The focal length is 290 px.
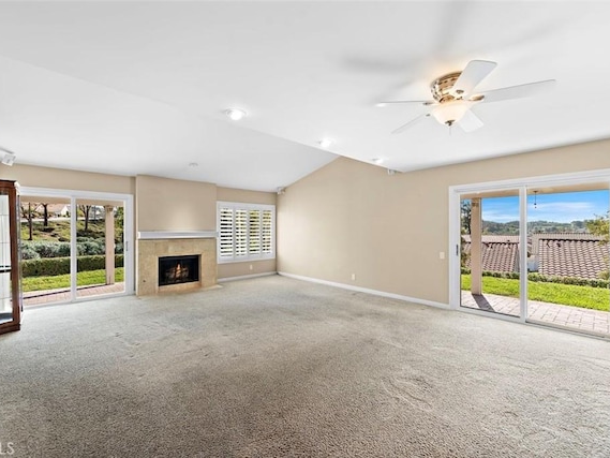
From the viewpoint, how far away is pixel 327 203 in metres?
7.40

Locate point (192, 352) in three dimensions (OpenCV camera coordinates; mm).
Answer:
(-1313, 1433, 3324)

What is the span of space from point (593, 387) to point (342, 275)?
464cm

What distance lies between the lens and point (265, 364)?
10.0ft

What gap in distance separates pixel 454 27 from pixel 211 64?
5.44 feet

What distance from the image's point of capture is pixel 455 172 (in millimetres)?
5199

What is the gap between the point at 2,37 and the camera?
68.4 inches

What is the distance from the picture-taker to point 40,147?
14.3 ft

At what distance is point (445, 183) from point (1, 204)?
690 centimetres

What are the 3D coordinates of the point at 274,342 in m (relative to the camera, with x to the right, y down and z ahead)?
(-0.38, 1.43, 3.64)

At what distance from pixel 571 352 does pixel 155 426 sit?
440 centimetres

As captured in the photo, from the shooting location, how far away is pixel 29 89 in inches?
118

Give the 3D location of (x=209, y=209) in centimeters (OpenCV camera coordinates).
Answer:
(-242, -49, 725)

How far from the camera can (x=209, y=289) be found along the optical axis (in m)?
6.80

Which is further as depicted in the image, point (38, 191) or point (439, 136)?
point (38, 191)

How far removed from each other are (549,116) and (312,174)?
523 centimetres

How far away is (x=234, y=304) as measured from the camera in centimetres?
547

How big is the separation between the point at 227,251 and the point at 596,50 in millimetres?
7348

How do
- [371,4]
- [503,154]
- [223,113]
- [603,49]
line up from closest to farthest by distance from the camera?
[371,4], [603,49], [223,113], [503,154]

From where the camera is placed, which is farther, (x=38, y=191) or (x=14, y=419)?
(x=38, y=191)

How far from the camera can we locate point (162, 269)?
6.57 metres

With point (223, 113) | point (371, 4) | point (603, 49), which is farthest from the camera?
point (223, 113)

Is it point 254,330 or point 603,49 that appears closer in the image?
point 603,49
